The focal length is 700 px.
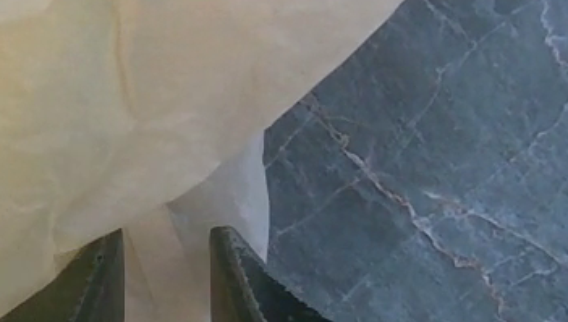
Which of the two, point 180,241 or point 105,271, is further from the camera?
point 180,241

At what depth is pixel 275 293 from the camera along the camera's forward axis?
104mm

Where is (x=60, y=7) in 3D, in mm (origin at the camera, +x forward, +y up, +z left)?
(143, 33, 48)

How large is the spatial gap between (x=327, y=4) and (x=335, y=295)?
0.064 meters

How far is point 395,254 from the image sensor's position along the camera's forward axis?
0.156m

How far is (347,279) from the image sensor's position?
0.159 m

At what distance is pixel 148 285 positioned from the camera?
153mm

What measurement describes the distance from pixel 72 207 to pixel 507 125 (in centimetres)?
9.1

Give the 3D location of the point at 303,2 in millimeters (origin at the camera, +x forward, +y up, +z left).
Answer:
(140, 31, -3)

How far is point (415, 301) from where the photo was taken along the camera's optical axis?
0.516 feet

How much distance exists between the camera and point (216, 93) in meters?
0.145

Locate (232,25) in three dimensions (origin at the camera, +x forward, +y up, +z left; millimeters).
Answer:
(141, 27, 11)

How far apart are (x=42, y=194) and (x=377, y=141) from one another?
0.073m

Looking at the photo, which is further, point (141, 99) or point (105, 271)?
point (141, 99)

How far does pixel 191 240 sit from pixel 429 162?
0.053 metres

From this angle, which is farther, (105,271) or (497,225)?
(497,225)

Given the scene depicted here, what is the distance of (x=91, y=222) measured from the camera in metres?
0.149

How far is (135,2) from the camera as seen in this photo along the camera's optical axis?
14.0cm

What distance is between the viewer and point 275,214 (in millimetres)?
158

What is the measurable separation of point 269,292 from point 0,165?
79 mm
